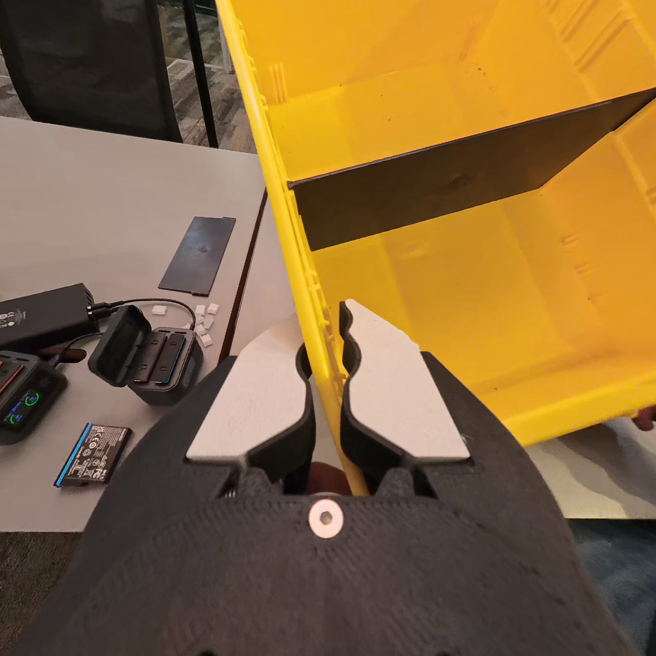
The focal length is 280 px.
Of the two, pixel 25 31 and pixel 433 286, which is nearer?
pixel 433 286

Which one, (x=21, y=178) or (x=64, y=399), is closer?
(x=64, y=399)

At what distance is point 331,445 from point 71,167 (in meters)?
0.72

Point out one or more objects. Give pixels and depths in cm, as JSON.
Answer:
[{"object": "flat battery", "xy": [94, 454], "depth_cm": 26.4}, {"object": "yellow bin", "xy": [309, 284], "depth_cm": 10.5}, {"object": "grey bench", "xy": [106, 199], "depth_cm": 50.3}, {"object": "open charging case", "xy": [149, 362], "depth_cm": 28.0}, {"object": "black divider", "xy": [443, 191], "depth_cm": 17.1}, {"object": "flat black plate", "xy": [197, 255], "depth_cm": 45.1}]

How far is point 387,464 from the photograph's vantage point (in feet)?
0.21

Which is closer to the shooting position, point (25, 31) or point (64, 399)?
point (64, 399)

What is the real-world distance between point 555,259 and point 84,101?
3.954 ft

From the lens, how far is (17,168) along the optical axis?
1.693ft

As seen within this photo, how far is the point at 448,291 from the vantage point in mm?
194

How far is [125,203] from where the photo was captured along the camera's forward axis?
0.50 metres

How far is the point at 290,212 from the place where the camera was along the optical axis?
112 mm

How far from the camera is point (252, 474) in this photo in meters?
0.06

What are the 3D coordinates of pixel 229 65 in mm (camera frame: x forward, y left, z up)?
(3134, 1126, 2986)

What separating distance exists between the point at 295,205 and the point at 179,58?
4.65 m

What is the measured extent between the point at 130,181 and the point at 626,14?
2.248ft

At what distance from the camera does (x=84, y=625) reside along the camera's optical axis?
0.04 meters

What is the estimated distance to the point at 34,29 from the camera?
716mm

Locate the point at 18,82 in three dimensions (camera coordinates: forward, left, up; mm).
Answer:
(777, 872, 693)
